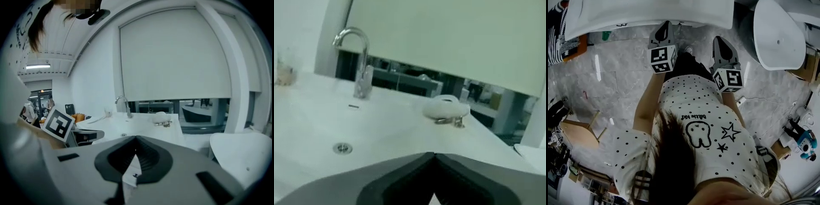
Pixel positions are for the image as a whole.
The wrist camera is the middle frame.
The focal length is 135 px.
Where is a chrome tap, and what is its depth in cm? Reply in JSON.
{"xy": [363, 81], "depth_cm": 47.1}
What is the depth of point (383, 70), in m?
1.32
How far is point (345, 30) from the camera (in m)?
0.39
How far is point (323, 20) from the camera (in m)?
0.49
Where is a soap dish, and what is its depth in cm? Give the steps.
Location: (444, 110)
Edge pixels: (424, 105), (470, 113)
Apparent size = √((470 - 424)² + (113 - 105)²) = 47 px
Actual size ≈ 19.3 cm
Depth = focal length × actual size / apparent size = 135 × 19.3 / 47 = 55.4 cm
